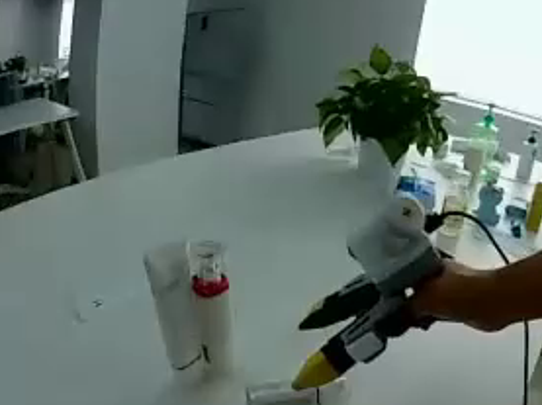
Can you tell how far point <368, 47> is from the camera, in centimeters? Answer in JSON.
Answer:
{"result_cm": 259.9}
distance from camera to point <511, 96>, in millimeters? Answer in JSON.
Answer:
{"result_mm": 2069}
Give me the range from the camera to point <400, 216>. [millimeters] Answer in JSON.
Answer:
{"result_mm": 329}
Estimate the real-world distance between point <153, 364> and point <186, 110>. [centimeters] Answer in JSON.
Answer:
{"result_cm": 365.6}
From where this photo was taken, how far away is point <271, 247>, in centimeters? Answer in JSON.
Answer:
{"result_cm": 80.0}
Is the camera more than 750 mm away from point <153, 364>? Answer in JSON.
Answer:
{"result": false}
